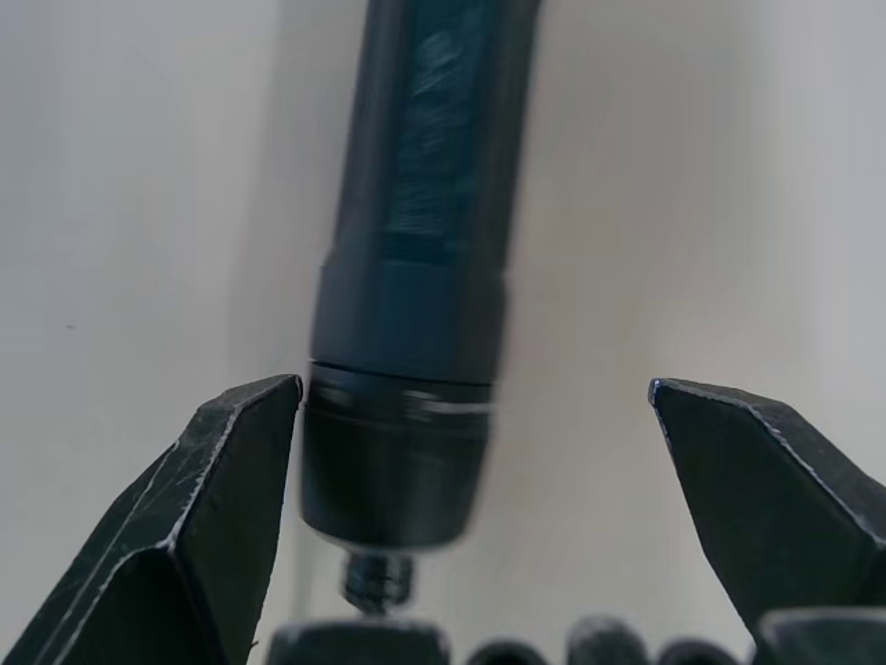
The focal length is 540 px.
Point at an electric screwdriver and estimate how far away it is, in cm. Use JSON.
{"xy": [410, 301], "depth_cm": 8.8}
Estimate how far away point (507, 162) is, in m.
0.092
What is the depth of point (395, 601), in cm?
9.7
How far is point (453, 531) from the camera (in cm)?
9.5
